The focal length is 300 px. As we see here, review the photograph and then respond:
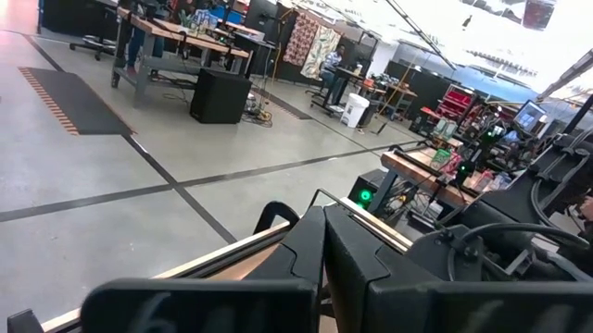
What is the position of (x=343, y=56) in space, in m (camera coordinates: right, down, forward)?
(0.804, -2.014, 5.352)

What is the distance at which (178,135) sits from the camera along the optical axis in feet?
9.611

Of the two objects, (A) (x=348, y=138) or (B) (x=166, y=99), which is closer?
(B) (x=166, y=99)

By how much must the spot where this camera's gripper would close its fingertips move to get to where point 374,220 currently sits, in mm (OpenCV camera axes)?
(217, 133, 783)

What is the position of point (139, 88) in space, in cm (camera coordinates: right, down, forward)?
(-172.6, -88.2, 323.9)

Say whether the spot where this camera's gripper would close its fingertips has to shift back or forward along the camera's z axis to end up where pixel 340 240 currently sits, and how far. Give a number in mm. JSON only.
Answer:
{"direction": "back", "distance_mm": 31}

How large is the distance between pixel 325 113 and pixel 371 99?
88.8cm

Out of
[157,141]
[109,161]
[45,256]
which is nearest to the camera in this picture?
[45,256]

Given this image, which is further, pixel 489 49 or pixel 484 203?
pixel 489 49

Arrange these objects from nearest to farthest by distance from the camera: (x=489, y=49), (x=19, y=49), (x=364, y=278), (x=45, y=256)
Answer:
(x=364, y=278) < (x=45, y=256) < (x=19, y=49) < (x=489, y=49)

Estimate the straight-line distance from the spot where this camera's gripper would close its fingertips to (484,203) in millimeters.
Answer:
302

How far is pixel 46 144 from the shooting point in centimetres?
204.8

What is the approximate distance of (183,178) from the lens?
2.298 m

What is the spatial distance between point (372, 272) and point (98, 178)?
7.476 ft

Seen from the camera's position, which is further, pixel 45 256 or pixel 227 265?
pixel 45 256

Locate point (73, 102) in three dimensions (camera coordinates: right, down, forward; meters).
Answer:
(-2.076, -0.622, 2.744)

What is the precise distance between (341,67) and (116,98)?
11.903 ft

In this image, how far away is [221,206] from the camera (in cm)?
215.3

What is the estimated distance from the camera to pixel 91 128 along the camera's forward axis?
2.443m

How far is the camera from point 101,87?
128.69 inches

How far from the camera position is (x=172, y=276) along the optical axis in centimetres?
45.5

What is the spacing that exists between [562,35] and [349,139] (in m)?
3.252

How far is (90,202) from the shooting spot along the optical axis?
5.658 feet

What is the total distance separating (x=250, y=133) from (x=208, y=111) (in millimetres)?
557

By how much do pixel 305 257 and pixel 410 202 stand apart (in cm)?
251.4

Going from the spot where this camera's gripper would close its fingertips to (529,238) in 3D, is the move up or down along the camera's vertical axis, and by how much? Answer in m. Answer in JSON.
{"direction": "down", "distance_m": 0.050}

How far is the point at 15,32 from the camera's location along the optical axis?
12.465 ft
